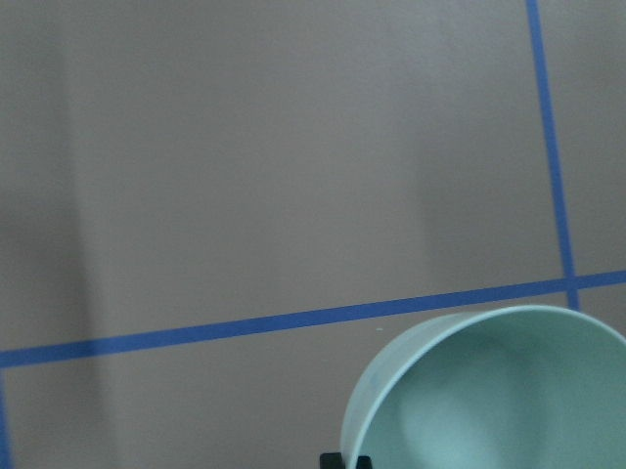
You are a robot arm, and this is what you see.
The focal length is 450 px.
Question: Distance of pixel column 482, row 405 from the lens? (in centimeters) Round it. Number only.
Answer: 21

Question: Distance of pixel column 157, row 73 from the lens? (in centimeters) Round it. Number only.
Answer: 29

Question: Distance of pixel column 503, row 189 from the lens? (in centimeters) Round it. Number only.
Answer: 34

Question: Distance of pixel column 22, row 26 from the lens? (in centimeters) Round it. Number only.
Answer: 27

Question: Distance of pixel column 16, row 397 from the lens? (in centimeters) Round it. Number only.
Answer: 27

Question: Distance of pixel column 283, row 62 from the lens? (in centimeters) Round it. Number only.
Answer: 31

